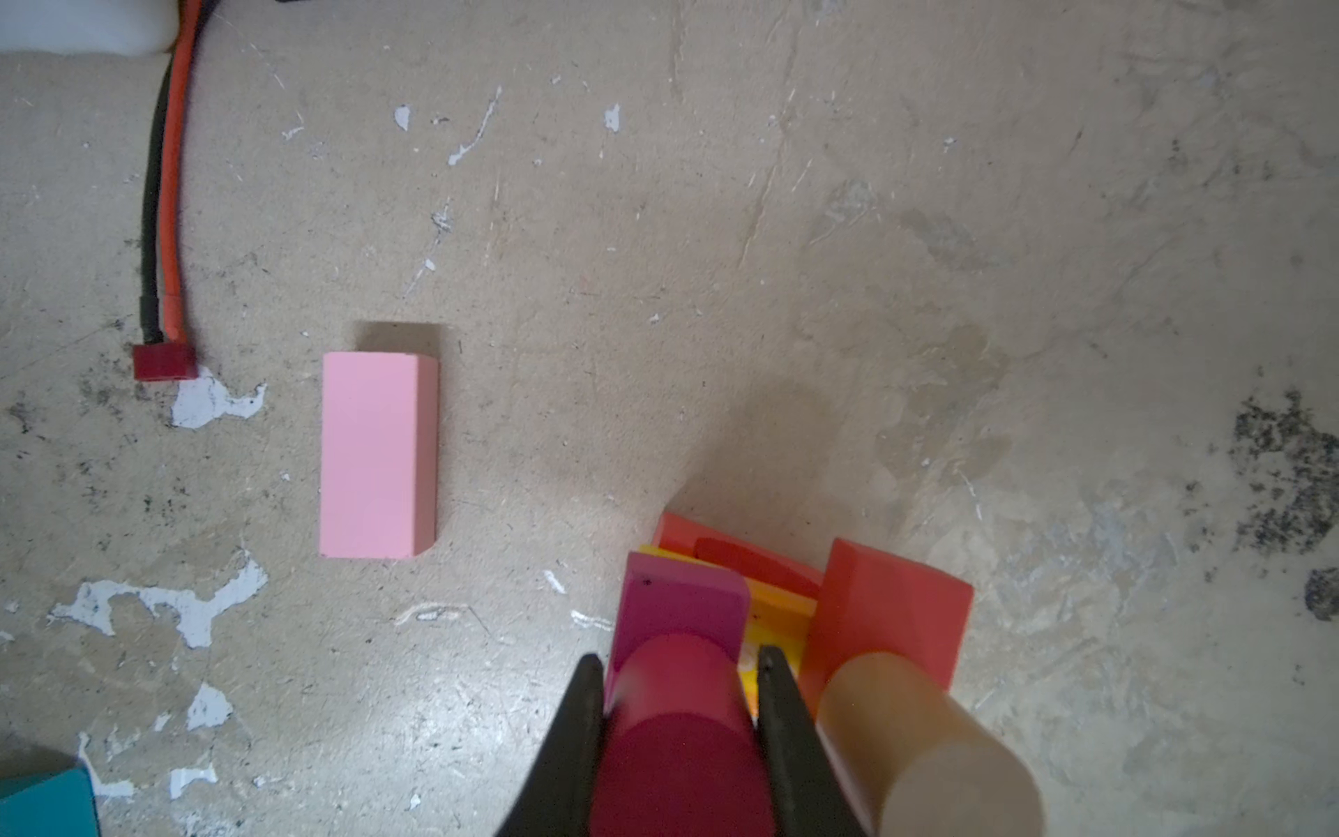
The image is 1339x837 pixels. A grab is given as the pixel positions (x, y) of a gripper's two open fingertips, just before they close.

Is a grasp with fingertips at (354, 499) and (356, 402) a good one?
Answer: No

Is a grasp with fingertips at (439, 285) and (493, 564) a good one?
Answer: No

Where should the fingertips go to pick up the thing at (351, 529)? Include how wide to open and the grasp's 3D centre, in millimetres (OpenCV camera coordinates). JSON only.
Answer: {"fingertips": [[312, 451], [467, 453]], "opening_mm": 51, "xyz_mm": [-93, 11, 157]}

